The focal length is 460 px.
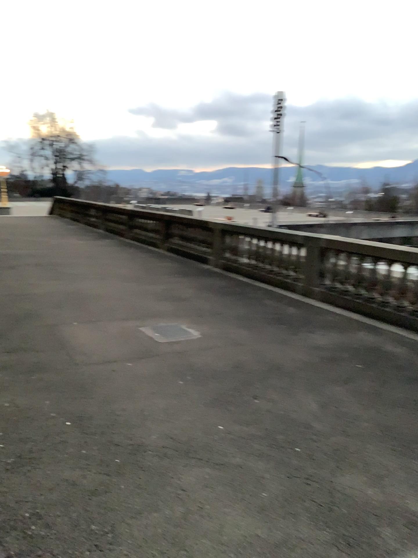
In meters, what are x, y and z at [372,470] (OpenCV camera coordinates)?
(1.05, 1.27, 2.97)

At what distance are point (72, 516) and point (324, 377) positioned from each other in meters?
2.73

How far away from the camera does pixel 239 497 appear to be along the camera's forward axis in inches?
103

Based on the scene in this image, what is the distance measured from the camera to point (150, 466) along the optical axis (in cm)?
286

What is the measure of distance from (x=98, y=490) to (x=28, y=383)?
64.5 inches

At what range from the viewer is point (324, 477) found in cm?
286

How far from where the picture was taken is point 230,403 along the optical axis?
378 centimetres

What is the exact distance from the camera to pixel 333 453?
3135 millimetres

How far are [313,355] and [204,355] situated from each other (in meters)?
1.18

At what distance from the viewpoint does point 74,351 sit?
15.6ft

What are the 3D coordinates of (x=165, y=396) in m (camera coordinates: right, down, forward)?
(-0.35, 1.02, 3.83)

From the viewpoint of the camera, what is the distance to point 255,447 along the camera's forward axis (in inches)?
124

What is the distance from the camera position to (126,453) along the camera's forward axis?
2.98 m

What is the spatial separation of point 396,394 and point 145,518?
265 centimetres

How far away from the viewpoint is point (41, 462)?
2.84m

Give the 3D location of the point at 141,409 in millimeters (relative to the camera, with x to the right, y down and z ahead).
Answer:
(-514, 1055, 3576)
